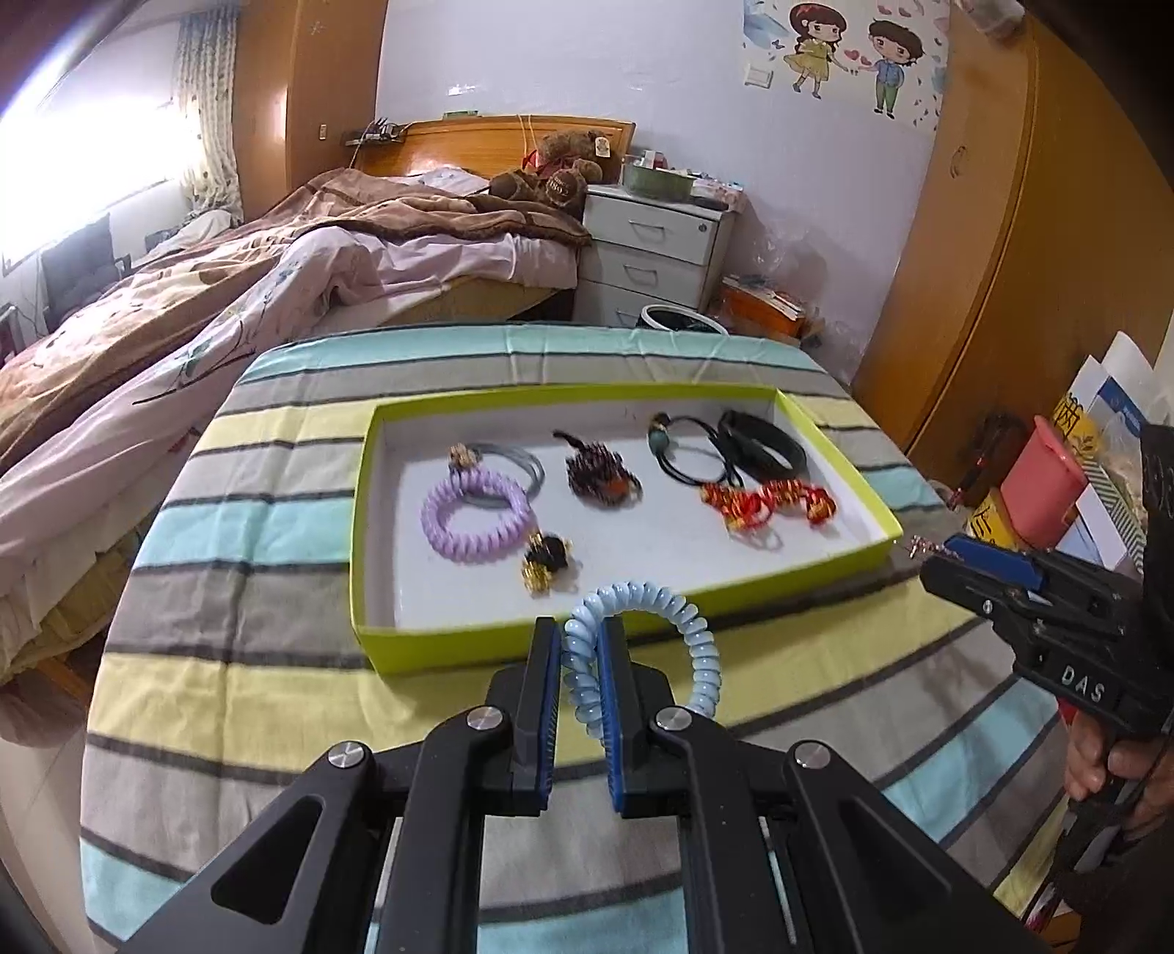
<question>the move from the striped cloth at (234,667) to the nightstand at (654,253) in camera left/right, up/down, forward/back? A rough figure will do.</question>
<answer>356 mm right, then 808 mm up, then 979 mm forward</answer>
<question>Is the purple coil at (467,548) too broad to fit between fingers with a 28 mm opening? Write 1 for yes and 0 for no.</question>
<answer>1</answer>
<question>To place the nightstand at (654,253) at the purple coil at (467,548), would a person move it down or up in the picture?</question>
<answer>down</answer>
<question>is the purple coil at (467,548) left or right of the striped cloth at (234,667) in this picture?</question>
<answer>right</answer>
